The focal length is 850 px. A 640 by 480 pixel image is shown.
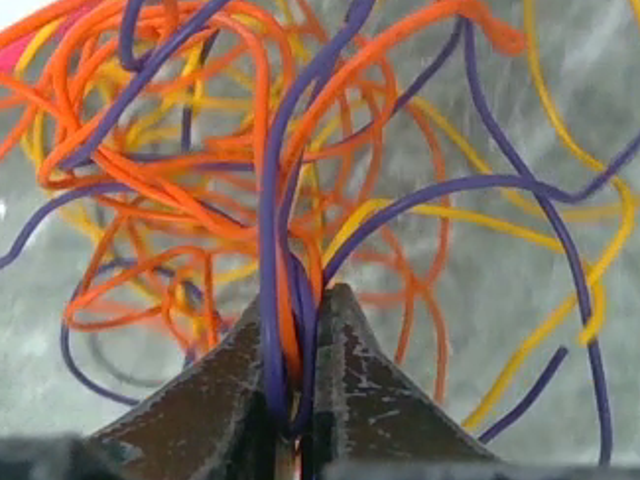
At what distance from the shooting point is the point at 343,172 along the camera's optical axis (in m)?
0.198

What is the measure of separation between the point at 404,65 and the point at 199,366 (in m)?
0.118

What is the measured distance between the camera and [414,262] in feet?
0.695

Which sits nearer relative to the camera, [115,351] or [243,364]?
[243,364]

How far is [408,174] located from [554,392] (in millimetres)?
67

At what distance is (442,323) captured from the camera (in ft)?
0.701

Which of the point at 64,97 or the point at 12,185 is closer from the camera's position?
the point at 64,97

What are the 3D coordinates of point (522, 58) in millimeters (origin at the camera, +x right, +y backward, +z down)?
(49, -202, -44)

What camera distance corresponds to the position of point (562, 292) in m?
0.210

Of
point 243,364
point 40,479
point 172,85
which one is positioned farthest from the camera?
point 172,85

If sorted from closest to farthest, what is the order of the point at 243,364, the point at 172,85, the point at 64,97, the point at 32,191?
the point at 243,364 → the point at 64,97 → the point at 172,85 → the point at 32,191

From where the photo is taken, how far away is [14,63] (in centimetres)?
18.1

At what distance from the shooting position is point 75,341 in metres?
0.222

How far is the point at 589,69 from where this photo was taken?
0.201 meters

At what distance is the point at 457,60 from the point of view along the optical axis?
0.203m

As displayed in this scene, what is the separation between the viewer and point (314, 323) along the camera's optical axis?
0.121 metres

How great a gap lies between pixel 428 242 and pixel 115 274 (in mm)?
79

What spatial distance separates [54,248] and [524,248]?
0.388ft

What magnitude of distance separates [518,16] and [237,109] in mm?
71

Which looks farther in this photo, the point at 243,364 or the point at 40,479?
the point at 243,364

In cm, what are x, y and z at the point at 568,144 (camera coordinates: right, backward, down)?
(6.0, -20.4, -2.3)

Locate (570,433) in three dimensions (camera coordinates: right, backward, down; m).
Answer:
(0.064, -0.216, 0.049)

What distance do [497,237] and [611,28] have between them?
0.057 metres
